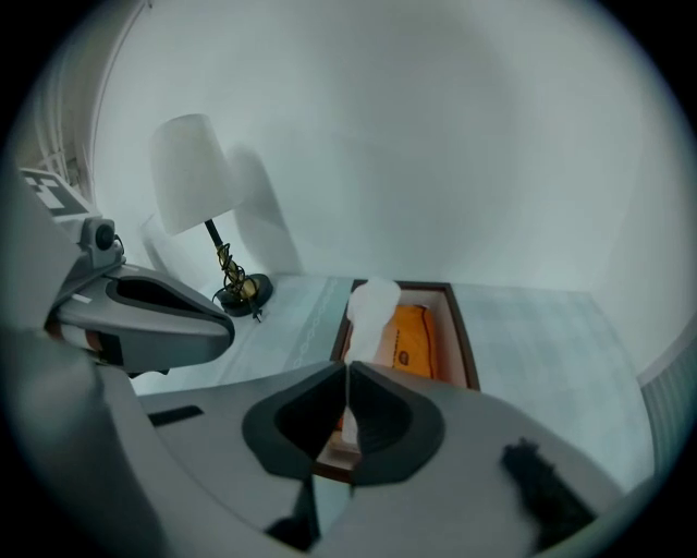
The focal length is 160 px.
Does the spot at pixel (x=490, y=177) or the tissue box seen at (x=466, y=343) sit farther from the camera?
the spot at pixel (x=490, y=177)
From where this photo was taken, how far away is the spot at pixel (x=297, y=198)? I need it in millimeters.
291 mm
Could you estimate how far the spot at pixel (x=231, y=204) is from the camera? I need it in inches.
8.7 in
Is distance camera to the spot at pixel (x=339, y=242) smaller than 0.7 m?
yes
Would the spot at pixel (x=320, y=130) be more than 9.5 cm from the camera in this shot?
yes
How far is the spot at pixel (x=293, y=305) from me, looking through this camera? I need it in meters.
0.333 m
